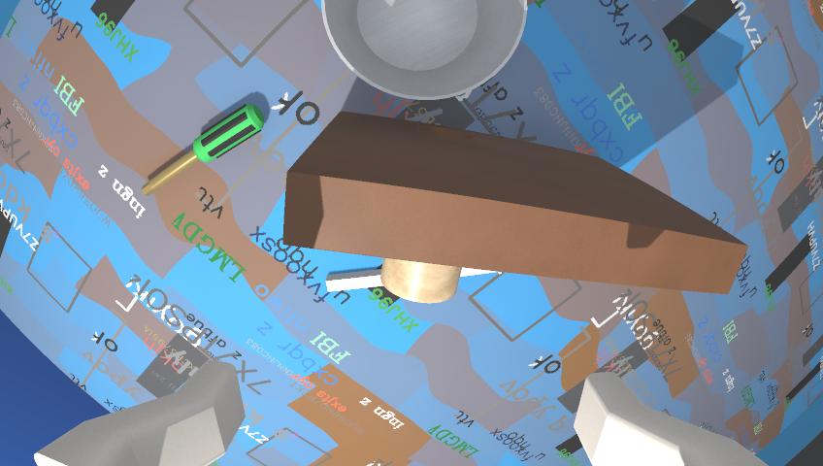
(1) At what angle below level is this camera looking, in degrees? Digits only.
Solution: 67
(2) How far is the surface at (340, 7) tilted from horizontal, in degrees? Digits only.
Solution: 77
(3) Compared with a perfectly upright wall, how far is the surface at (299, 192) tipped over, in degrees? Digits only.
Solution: 90
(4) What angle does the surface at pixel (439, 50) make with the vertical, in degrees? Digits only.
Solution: 90
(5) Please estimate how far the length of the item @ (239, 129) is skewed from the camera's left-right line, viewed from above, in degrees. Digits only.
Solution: 26
